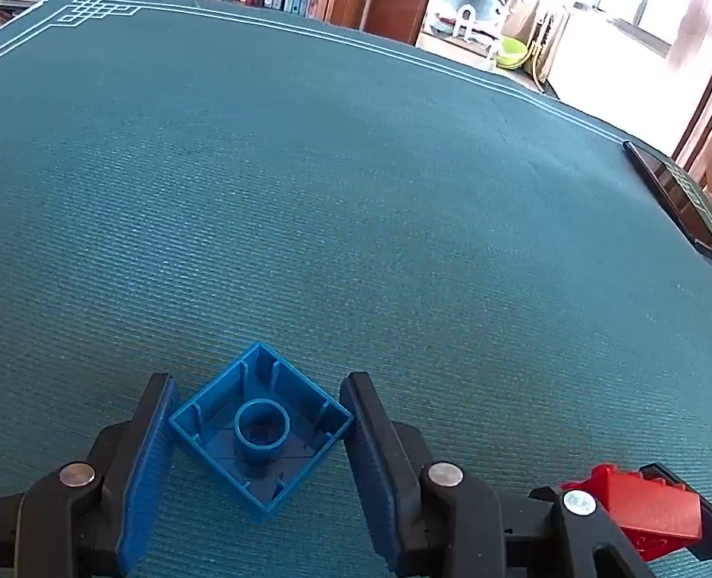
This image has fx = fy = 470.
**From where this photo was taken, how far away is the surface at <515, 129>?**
344 mm

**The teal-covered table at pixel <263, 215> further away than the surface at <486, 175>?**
No

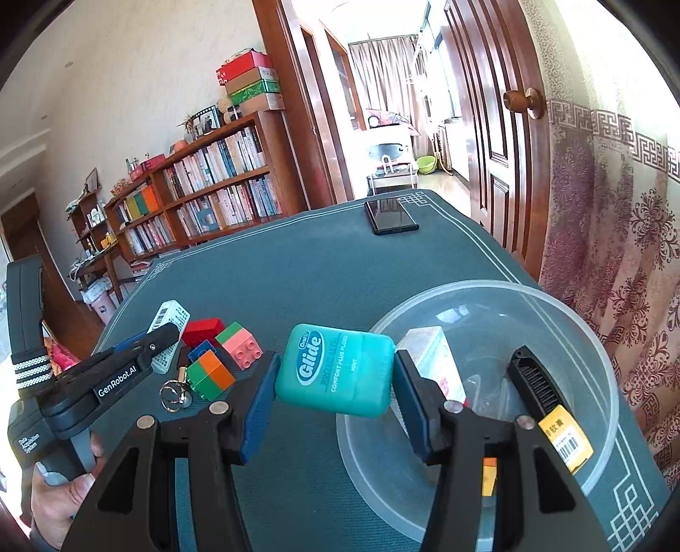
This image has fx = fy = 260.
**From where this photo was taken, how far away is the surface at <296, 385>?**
103 mm

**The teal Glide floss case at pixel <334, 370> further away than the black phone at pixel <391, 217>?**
No

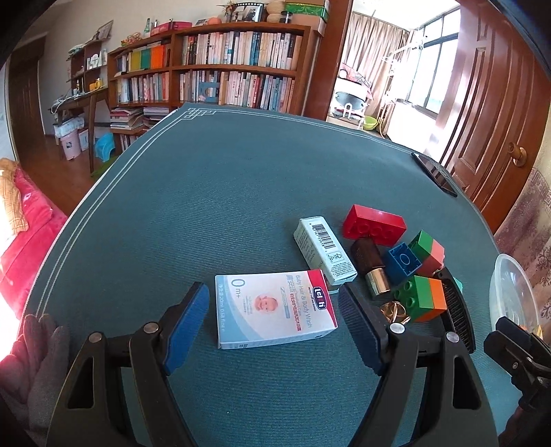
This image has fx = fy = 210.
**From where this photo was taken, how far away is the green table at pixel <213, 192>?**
223 mm

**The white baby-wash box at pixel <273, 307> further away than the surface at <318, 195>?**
No

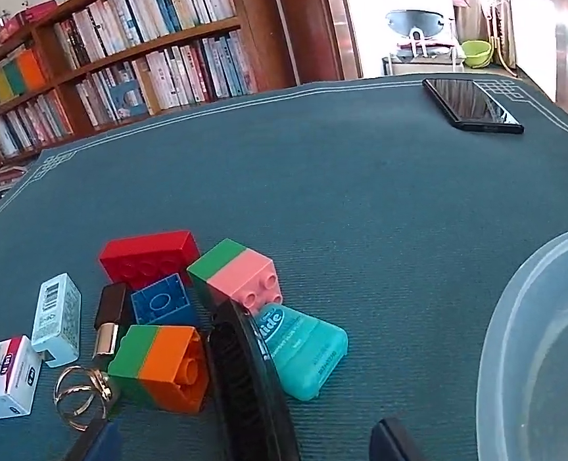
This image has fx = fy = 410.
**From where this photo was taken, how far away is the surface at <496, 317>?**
148 mm

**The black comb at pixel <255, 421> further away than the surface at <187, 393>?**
No

